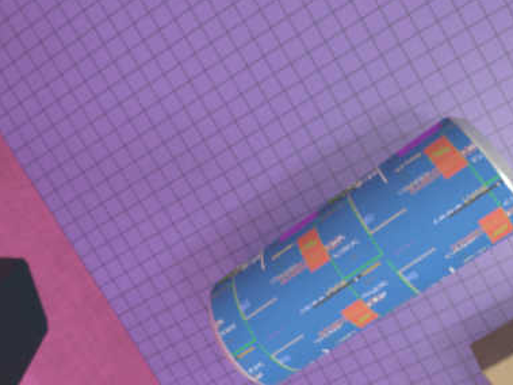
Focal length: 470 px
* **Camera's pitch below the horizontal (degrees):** 74
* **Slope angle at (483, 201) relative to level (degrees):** 4
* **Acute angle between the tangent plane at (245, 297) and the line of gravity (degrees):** 49
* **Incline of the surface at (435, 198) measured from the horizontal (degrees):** 18
